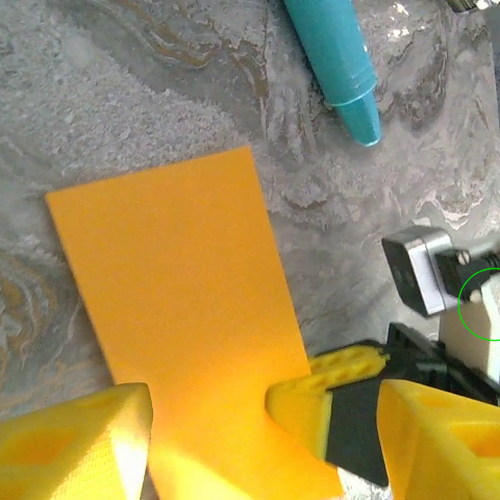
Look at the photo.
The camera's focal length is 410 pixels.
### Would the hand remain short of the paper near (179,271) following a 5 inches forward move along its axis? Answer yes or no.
no

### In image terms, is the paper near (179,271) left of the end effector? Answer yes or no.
yes

